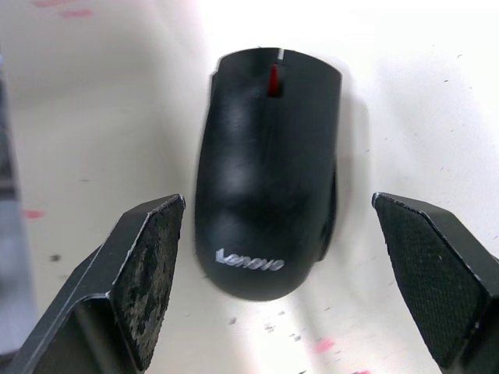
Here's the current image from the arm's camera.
- the mouse cover length estimate: 10.7 centimetres.
- the mouse cover width: 6.1 centimetres.
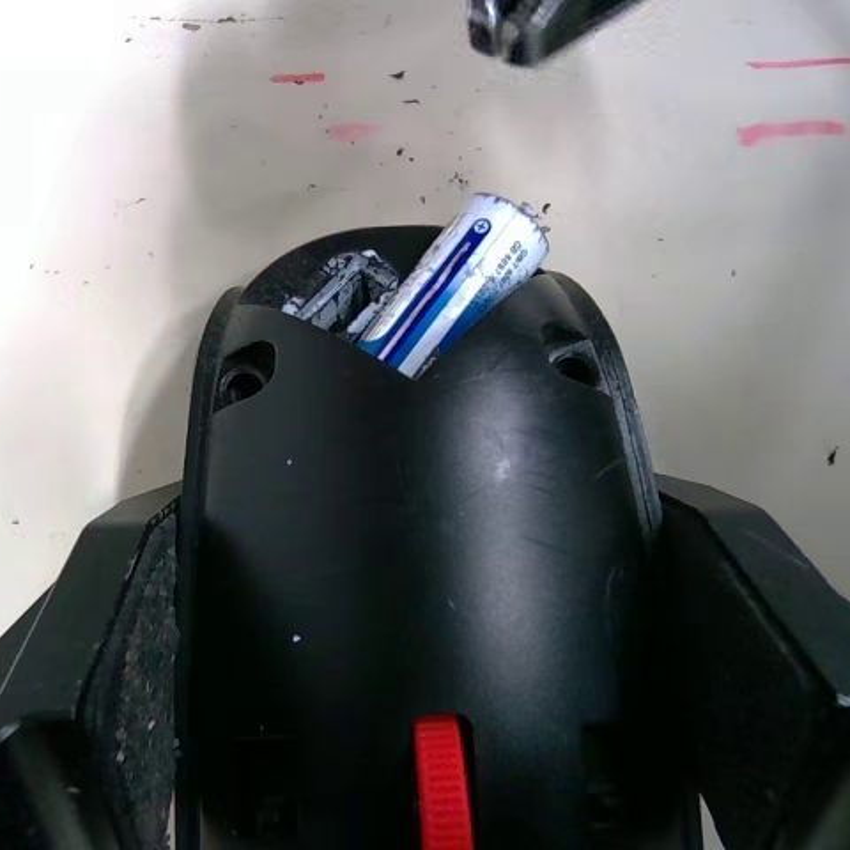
- the battery width: 1.1 centimetres.
